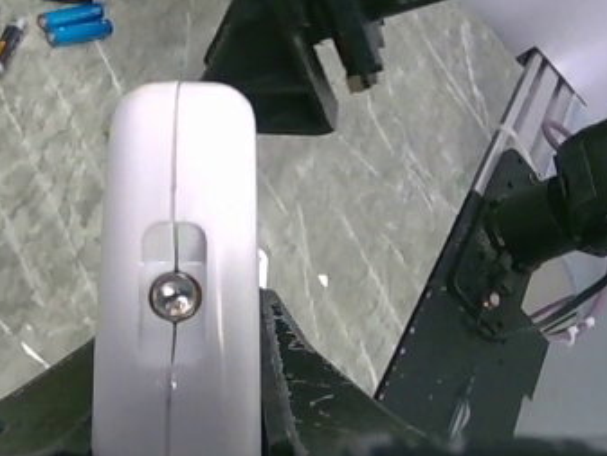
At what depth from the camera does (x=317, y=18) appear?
29.7cm

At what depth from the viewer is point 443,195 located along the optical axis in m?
0.602

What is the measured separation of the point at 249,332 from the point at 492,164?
61.7 cm

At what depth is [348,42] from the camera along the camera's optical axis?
0.972ft

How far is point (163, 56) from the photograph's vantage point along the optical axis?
1.514 feet

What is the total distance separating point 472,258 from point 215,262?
528 millimetres

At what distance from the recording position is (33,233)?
1.180 ft

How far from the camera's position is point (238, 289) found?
7.3 cm

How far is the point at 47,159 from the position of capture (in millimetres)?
380

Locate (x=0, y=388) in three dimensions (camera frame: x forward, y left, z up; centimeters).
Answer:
(32.2, 14.3, -7.6)

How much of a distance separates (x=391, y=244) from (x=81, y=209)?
24.4 cm

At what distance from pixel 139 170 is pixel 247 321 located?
0.79 inches

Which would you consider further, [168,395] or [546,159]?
[546,159]

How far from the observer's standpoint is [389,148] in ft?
1.901

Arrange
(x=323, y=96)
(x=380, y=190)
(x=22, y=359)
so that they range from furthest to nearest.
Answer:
1. (x=380, y=190)
2. (x=22, y=359)
3. (x=323, y=96)

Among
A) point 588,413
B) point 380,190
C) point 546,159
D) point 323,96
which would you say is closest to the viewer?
point 323,96

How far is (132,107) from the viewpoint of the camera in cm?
7.9

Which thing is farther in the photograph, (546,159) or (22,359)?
(546,159)

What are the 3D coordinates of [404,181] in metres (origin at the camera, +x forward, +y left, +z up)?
(0.576, -0.080, 0.038)

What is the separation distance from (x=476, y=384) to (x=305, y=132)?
0.958 feet

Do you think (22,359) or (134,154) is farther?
(22,359)

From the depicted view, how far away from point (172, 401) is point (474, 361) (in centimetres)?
50.2

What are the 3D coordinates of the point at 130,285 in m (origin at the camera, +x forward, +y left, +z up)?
(0.071, 0.018, -0.006)
